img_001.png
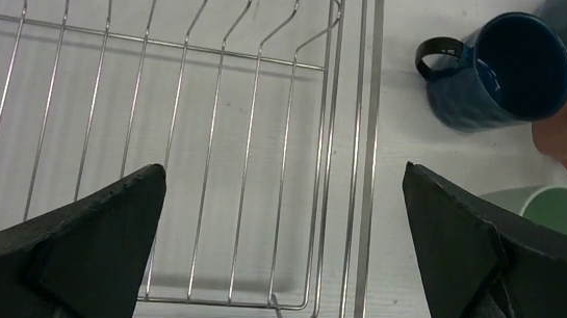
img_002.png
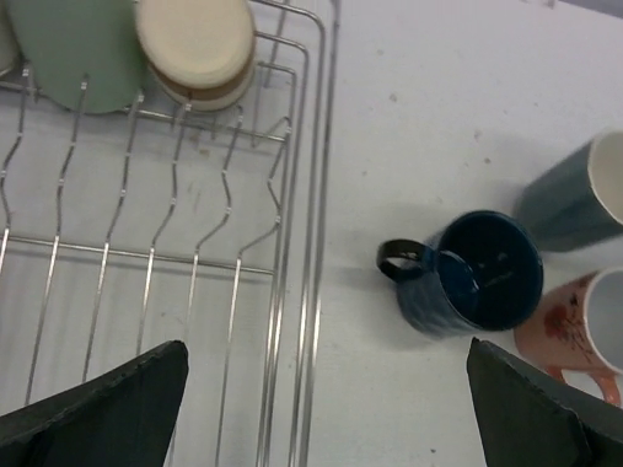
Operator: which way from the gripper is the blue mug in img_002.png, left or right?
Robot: right
